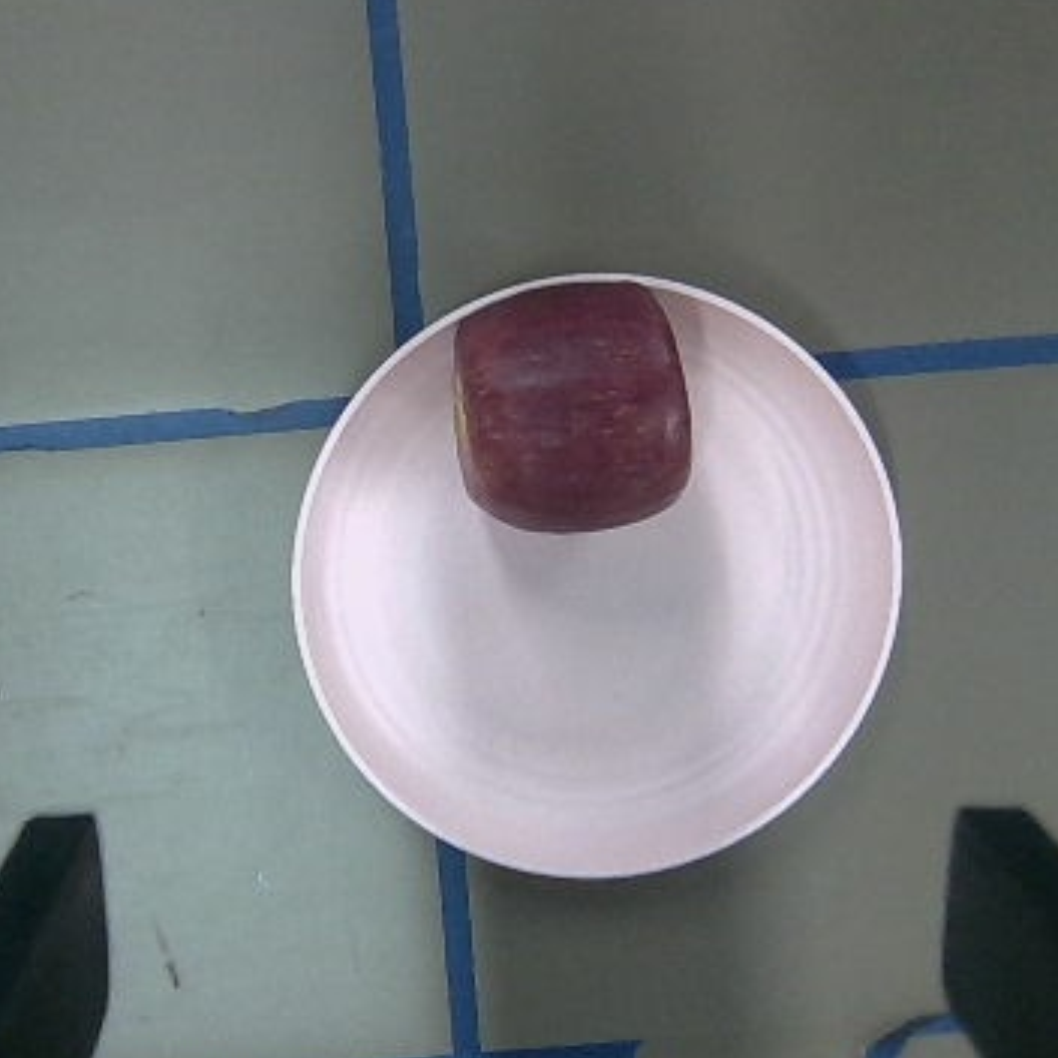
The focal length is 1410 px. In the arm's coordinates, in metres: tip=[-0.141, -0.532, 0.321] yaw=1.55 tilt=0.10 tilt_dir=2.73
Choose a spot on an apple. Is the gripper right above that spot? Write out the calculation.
Apple: at (572, 404)
Going straight down, the gripper lands at: (443, 510)
Offset right in the image: about 0.034 m
Offset up in the image: about 0.039 m
Image right, in the arm's axes = (cos(yaw), sin(yaw)) = (cos(1.55), sin(1.55)) = (0.021, 1.000)
Image up, in the arm's axes = (-sin(yaw), cos(yaw)) = (-1.000, 0.021)
Move = offset right * image right + offset up * image up = 0.034 * (0.021, 1.000) + 0.039 * (-1.000, 0.021) = (-0.038, 0.035) m
Target = tip + move = (-0.141, -0.532) + (-0.038, 0.035) = (-0.179, -0.497) m
Distance to move = sqrt((-0.038)^2 + 0.035^2) = 0.052 m
Lined up (within 0.02 m)? 0.052 >= 0.02, so no
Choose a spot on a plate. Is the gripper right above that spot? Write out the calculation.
Plate: at (599, 704)
Going straight down, the gripper lands at: (443, 510)
Offset right in the image: about 0.053 m
Offset up in the image: about -0.069 m
Image right, in the arm's axes = (cos(yaw), sin(yaw)) = (cos(1.55), sin(1.55)) = (0.021, 1.000)
Image up, in the arm's axes = (-sin(yaw), cos(yaw)) = (-1.000, 0.021)
Move = offset right * image right + offset up * image up = 0.053 * (0.021, 1.000) + (-0.069) * (-1.000, 0.021) = (0.070, 0.052) m
Target = tip + move = (-0.141, -0.532) + (0.070, 0.052) = (-0.071, -0.480) m
Distance to move = sqrt(0.070^2 + 0.052^2) = 0.087 m
Lined up (within 0.02 m)? 0.087 >= 0.02, so no
